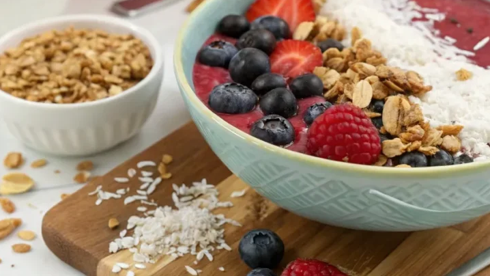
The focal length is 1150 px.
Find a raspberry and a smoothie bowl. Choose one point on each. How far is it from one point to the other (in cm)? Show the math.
Raspberry: pixel (344, 136), depth ≈ 37.3 cm
Smoothie bowl: pixel (384, 89), depth ≈ 41.2 cm
Gap in the image plane ≈ 2.2 cm
Depth gap = 41.2 − 37.3 = 3.9 cm
Straight-line distance = √(gap in the image plane² + depth gap²) = √(2.2² + 3.9²) = 4.5 cm
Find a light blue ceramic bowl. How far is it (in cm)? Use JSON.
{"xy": [377, 183], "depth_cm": 36.4}
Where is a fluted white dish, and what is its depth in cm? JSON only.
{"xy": [75, 117], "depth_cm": 43.7}
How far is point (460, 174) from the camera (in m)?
0.363
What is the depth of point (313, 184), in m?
0.371
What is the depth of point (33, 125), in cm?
44.0
